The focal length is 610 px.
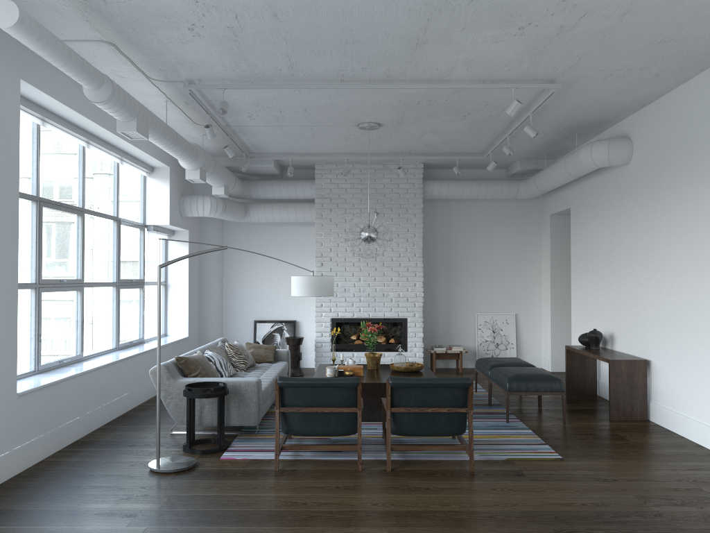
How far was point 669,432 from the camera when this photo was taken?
578cm

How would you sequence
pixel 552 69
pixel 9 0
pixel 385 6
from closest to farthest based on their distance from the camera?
pixel 9 0 < pixel 385 6 < pixel 552 69

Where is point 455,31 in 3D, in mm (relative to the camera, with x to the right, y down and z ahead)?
(725, -1698, 4448)

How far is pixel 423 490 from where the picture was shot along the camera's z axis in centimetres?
418

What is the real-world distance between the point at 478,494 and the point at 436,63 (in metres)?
3.36

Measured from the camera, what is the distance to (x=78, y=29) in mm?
4411

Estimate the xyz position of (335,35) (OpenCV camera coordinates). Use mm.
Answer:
(-140, -1696, 4510)

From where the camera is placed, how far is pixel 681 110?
567 centimetres

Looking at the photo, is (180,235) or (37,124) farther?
(180,235)

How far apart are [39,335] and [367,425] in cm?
312

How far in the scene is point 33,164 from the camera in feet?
49.6

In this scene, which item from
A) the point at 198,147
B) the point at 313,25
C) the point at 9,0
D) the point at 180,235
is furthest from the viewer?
the point at 180,235

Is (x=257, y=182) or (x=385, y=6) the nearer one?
(x=385, y=6)

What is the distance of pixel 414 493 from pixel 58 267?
99.8 ft

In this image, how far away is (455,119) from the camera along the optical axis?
6.90 m

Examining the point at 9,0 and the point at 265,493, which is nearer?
the point at 9,0

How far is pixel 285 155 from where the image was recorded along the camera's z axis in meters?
8.92

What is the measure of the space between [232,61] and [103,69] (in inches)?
45.3

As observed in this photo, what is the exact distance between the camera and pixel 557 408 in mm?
6836

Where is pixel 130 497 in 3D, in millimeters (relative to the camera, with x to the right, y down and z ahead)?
(-1473, 1519, 4038)

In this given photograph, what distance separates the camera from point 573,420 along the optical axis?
623 centimetres

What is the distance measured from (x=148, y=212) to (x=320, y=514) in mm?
5598

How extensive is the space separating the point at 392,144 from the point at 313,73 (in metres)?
2.90
